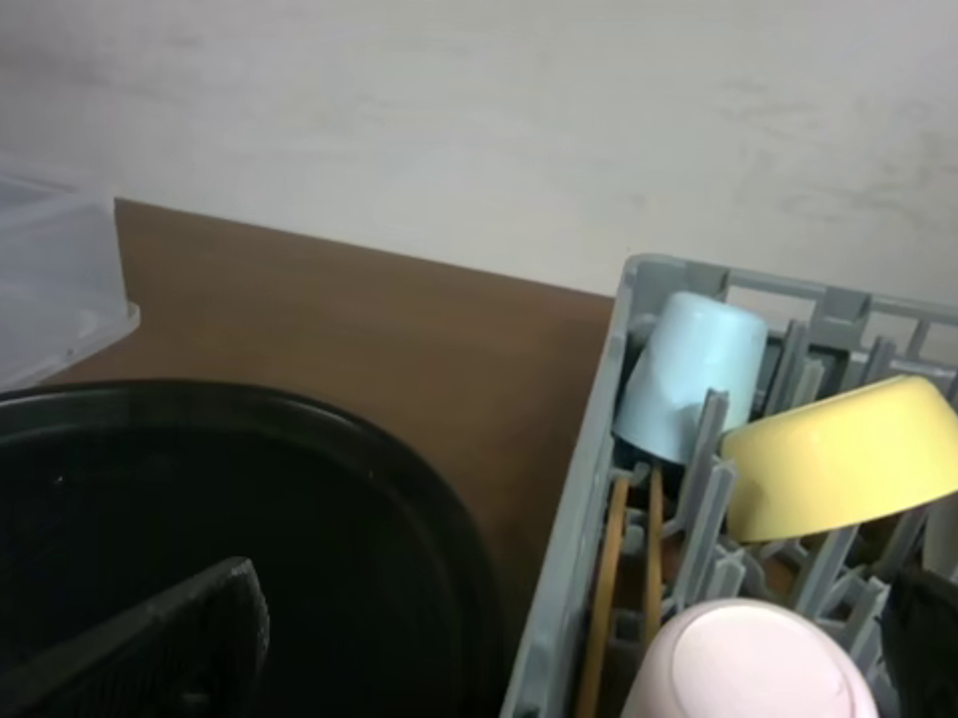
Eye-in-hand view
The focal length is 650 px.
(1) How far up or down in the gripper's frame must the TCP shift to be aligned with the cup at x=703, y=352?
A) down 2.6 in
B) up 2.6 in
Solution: A)
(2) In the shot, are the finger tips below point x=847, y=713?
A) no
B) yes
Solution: A)
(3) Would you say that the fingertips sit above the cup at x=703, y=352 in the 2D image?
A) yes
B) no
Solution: B)
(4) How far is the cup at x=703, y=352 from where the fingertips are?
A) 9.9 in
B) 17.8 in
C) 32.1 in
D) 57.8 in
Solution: A)
